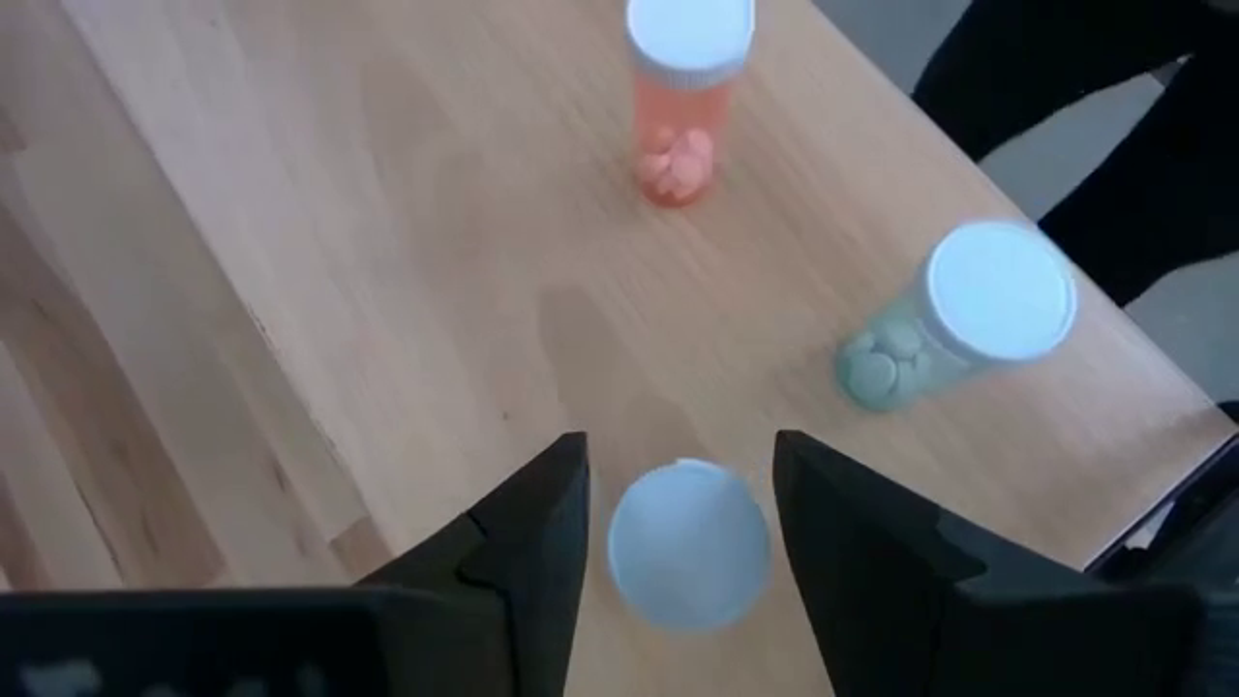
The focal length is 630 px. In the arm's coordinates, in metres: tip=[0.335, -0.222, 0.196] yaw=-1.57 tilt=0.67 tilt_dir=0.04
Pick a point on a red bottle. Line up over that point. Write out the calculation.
Red bottle: at (682, 117)
Spot straight below the gripper: (693, 458)
Offset right in the picture ≈ 0.000 m
Offset up in the picture ≈ 0.077 m
Picture right, in the arm's axes = (cos(yaw), sin(yaw)) = (cos(-1.57), sin(-1.57)) = (0.001, -1.000)
Picture up, in the arm's axes = (-sin(yaw), cos(yaw)) = (1.000, 0.001)
Move = offset right × picture right + offset up × picture up = 0.000 × (0.001, -1.000) + 0.077 × (1.000, 0.001) = (0.077, 0.000) m
Target = tip + move = (0.335, -0.222) + (0.077, 0.000) = (0.412, -0.222) m
Length of the move = √(0.077² + 0.000²) = 0.077 m
Lined up already (within 0.02 m)? 0.077 ≥ 0.02, so no
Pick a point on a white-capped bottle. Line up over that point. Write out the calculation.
White-capped bottle: at (690, 546)
Spot straight below the gripper: (693, 458)
Offset right in the picture ≈ -0.002 m
Offset up in the picture ≈ -0.015 m
Picture right, in the arm's axes = (cos(yaw), sin(yaw)) = (cos(-1.57), sin(-1.57)) = (0.001, -1.000)
Picture up, in the arm's axes = (-sin(yaw), cos(yaw)) = (1.000, 0.001)
Move = offset right × picture right + offset up × picture up = -0.002 × (0.001, -1.000) + (-0.015) × (1.000, 0.001) = (-0.015, 0.002) m
Target = tip + move = (0.335, -0.222) + (-0.015, 0.002) = (0.320, -0.220) m
Length of the move = √((-0.015)² + 0.002²) = 0.015 m
Lined up already (within 0.02 m)? 0.015 < 0.02, so yes
